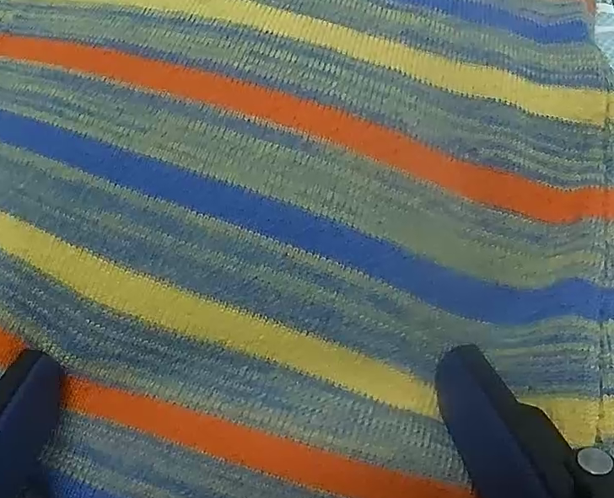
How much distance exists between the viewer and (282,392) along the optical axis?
96mm

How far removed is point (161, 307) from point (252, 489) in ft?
0.133

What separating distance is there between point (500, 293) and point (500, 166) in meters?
0.031

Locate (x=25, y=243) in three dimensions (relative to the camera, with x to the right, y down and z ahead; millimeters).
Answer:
(-62, -1, 103)

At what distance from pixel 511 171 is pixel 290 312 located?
6.2cm

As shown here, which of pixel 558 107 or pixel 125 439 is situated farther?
pixel 558 107

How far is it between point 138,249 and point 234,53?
0.056 metres

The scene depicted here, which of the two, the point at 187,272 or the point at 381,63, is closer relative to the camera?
the point at 187,272

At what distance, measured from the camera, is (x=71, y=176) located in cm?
10.9

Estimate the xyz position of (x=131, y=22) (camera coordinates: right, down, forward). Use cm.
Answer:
(-4.8, -6.3, 13.0)

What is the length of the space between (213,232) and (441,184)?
0.169 feet

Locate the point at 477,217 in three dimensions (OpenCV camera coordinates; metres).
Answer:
(0.039, -0.007, 0.113)

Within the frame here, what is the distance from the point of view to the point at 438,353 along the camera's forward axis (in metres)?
0.103

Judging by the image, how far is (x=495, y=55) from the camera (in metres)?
0.126

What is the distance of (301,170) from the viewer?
112 millimetres

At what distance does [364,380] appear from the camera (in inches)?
3.91

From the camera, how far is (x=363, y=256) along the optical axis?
10.7 centimetres

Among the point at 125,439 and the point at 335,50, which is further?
the point at 335,50

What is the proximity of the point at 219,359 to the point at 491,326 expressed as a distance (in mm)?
56

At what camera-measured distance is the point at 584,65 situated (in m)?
0.123

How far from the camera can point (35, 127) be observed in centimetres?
11.5
